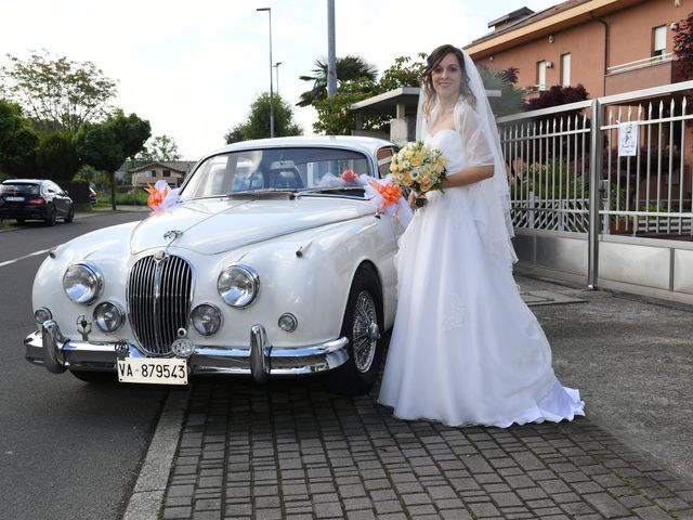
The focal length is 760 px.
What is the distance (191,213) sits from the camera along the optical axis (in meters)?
5.09

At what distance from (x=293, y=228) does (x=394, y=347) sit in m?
0.95

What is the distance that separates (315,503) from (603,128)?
7063mm

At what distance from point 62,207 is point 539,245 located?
20.5m

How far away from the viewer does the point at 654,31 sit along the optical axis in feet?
81.0

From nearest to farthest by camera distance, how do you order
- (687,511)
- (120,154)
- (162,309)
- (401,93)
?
(687,511) < (162,309) < (401,93) < (120,154)

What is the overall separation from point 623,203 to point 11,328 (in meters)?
6.86

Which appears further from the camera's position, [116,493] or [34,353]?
[34,353]

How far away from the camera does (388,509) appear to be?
10.6ft

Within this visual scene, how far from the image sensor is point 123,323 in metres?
4.36

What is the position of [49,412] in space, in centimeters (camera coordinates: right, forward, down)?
(-186, 479, 95)

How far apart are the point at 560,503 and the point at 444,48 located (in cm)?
279

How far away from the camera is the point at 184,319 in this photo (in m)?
4.24

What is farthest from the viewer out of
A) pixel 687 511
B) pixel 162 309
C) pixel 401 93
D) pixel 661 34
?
pixel 661 34

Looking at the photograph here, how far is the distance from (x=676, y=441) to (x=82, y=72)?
210 ft

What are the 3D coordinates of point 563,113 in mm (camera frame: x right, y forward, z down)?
(2882, 10141, -1948)

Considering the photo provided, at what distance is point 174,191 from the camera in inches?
239

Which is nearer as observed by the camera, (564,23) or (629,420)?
(629,420)

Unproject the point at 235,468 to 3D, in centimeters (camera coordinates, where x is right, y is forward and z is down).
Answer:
(-55, 375, 102)

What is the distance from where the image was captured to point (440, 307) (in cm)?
452

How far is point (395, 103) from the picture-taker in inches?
559

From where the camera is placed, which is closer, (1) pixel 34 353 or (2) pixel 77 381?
(1) pixel 34 353

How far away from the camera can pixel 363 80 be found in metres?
20.2
